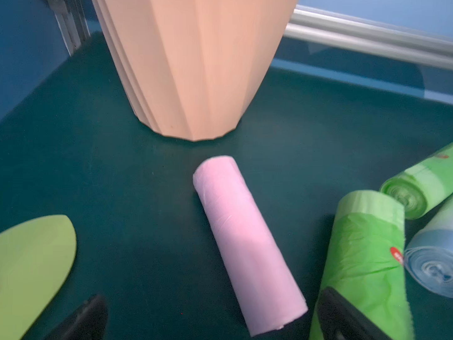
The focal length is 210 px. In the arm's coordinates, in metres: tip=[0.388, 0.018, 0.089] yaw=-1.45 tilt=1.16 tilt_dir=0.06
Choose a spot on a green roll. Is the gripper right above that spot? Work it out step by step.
Green roll: pixel (363, 272)
Where the gripper would land: (194, 315)
Gap right in the image ~ 0.110 m
Gap up in the image ~ 0.020 m
Image right, in the arm's axes = (cos(yaw), sin(yaw)) = (cos(-1.45), sin(-1.45)) = (0.121, -0.993)
Image up, in the arm's axes = (-sin(yaw), cos(yaw)) = (0.993, 0.121)
Move = gap right * image right + gap up * image up = 0.110 * (0.121, -0.993) + 0.020 * (0.993, 0.121) = (0.033, -0.107) m
New position = tip + move = (0.388, 0.018) + (0.033, -0.107) = (0.421, -0.089) m
Length of the move = sqrt(0.033**2 + (-0.107)**2) = 0.112 m
Lined up (within 0.02 m)? 0.112 >= 0.02, so no
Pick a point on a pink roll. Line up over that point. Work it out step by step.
Pink roll: pixel (272, 300)
Where the gripper would land: (194, 315)
Gap right in the image ~ 0.045 m
Gap up in the image ~ 0.004 m
Image right, in the arm's axes = (cos(yaw), sin(yaw)) = (cos(-1.45), sin(-1.45)) = (0.121, -0.993)
Image up, in the arm's axes = (-sin(yaw), cos(yaw)) = (0.993, 0.121)
Move = gap right * image right + gap up * image up = 0.045 * (0.121, -0.993) + 0.004 * (0.993, 0.121) = (0.009, -0.044) m
New position = tip + move = (0.388, 0.018) + (0.009, -0.044) = (0.397, -0.026) m
Length of the move = sqrt(0.009**2 + (-0.044)**2) = 0.045 m
Lined up to begin with (within 0.02 m)? 0.045 >= 0.02, so no
